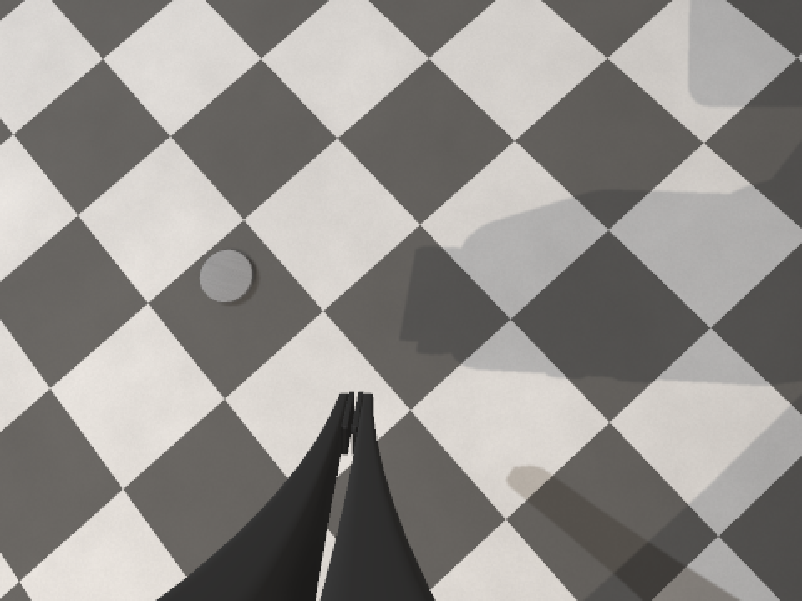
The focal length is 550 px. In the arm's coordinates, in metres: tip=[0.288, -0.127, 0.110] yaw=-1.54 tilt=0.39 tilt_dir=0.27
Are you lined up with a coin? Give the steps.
Coin: at (226, 276)
Spot straight below the gripper: (375, 401)
Error right in the picture ≈ -0.055 m
Error up in the picture ≈ 0.045 m
Picture right, in the arm's axes = (cos(yaw), sin(yaw)) = (cos(-1.54), sin(-1.54)) = (0.031, -1.000)
Picture up, in the arm's axes = (-sin(yaw), cos(yaw)) = (1.000, 0.031)
Move = error right · picture right + error up · picture up = -0.055 · (0.031, -1.000) + 0.045 · (1.000, 0.031) = (0.043, 0.056) m
New position = tip + move = (0.288, -0.127) + (0.043, 0.056) = (0.331, -0.071) m
Distance to move = √(0.043² + 0.056²) = 0.071 m
Lined up (within 0.02 m)? 0.071 ≥ 0.02, so no
